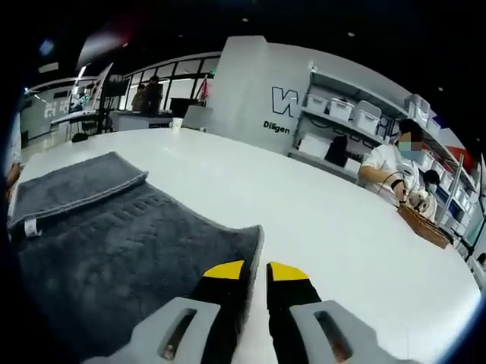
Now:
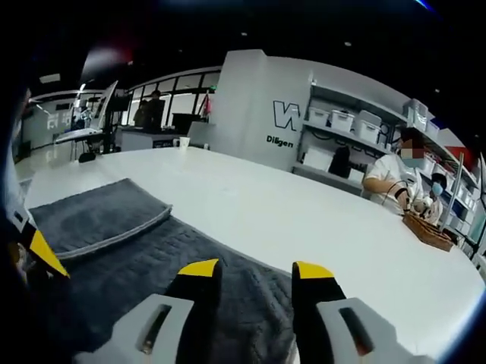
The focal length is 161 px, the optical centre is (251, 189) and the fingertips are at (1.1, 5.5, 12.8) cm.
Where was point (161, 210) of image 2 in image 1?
[136, 175]
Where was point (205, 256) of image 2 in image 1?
[169, 220]
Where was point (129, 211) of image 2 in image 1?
[108, 179]
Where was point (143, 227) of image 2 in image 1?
[115, 189]
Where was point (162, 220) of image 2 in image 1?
[135, 184]
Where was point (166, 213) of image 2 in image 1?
[140, 178]
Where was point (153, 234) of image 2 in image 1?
[124, 198]
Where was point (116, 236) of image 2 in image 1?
[89, 197]
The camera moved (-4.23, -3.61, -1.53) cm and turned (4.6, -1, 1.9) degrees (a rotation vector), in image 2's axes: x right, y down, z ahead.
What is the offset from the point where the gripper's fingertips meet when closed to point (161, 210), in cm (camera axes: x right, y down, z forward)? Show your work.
In image 1: (136, 175)
Lens distortion: too large to triangulate
Depth by eye ≈ 27.5 cm
Right of the camera ≈ -17.4 cm
Down from the camera ≈ 4.0 cm
From the fingertips = (right, down, depth) - fingertips = (-17.4, 4.0, 27.5) - (1.1, 5.5, 12.8) = (-18.5, -1.5, 14.7) cm
Would closing now pinch that exact spot? no
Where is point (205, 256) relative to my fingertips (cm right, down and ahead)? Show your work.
In image 1: (169, 220)
Lens distortion: too large to triangulate
Depth by eye ≈ 20.7 cm
Right of the camera ≈ -6.4 cm
Down from the camera ≈ 9.4 cm
From the fingertips = (right, down, depth) - fingertips = (-6.4, 9.4, 20.7) - (1.1, 5.5, 12.8) = (-7.5, 3.9, 7.9) cm
Would closing now pinch that exact spot? no
